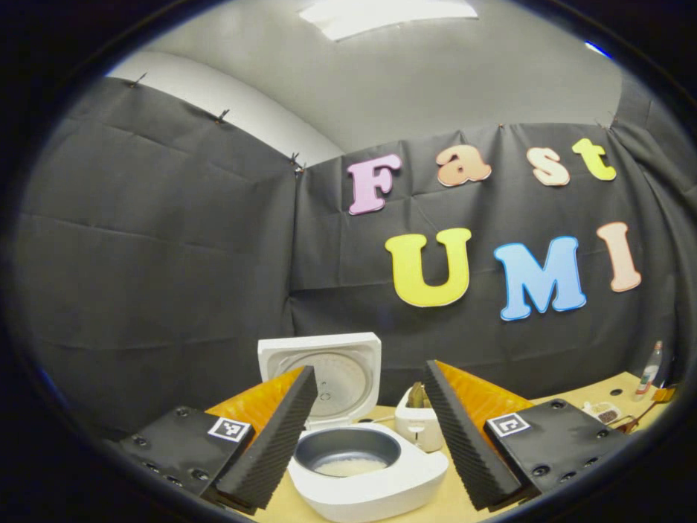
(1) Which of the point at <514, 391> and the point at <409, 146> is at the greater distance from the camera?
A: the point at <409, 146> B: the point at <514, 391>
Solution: A
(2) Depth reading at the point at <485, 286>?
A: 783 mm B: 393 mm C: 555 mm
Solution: A
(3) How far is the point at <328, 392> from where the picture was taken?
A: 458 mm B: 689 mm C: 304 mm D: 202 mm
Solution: A
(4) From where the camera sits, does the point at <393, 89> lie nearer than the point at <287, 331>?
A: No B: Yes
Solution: A
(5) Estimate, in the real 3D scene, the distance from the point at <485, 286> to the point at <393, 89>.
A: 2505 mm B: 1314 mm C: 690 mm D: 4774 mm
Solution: A
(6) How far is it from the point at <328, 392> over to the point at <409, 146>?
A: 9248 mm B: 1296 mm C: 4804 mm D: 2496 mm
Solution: B
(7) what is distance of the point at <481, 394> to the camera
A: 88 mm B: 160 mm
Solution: A
